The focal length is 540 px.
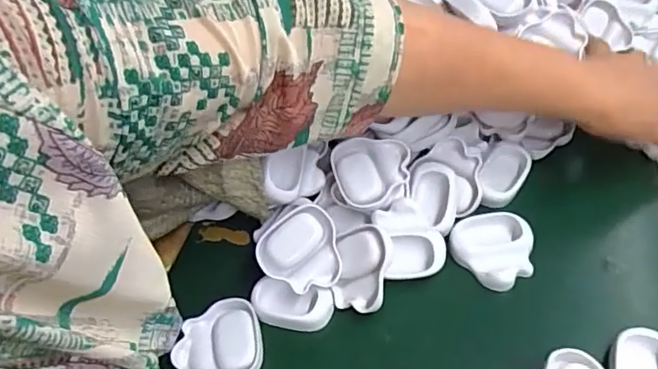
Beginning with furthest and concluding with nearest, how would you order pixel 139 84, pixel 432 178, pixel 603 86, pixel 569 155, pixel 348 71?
pixel 569 155
pixel 432 178
pixel 603 86
pixel 348 71
pixel 139 84

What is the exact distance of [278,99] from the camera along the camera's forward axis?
13.91 inches

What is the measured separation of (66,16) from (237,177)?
7.82 inches

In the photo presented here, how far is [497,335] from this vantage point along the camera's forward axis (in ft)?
1.24

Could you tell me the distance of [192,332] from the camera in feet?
1.32

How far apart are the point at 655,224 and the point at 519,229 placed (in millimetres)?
108

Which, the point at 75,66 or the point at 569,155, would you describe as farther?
the point at 569,155

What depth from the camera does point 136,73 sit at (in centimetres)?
25.9

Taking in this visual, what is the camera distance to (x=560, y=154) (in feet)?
1.66

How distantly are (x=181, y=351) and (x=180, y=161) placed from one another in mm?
143

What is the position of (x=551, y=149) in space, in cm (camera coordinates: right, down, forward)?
(20.0, -3.2, 49.0)

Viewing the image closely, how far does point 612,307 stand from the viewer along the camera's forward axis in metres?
0.38

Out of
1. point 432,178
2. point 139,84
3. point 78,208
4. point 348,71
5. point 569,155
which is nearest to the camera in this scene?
point 78,208

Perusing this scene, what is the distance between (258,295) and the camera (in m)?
0.41

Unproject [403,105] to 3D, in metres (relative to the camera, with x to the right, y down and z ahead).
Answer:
(0.055, -0.058, 0.398)

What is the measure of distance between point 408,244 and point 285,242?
95mm

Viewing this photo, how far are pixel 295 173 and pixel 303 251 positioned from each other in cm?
6.6

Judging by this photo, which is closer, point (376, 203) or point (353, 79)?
point (353, 79)

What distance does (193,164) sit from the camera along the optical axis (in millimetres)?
363

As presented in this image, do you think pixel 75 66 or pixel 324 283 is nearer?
pixel 75 66

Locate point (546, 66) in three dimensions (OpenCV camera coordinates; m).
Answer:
(0.153, -0.083, 0.384)

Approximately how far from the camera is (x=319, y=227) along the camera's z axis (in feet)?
1.38

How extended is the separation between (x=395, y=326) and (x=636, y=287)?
17.6cm
